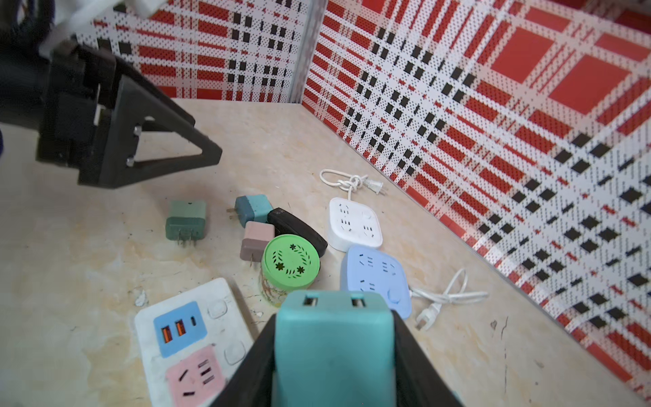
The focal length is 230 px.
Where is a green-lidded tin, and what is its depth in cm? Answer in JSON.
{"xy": [290, 262], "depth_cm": 26.6}
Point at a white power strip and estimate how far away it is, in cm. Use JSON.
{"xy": [195, 341], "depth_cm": 19.9}
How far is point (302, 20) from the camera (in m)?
0.68
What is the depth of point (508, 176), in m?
0.50
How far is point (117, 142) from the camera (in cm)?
14.5
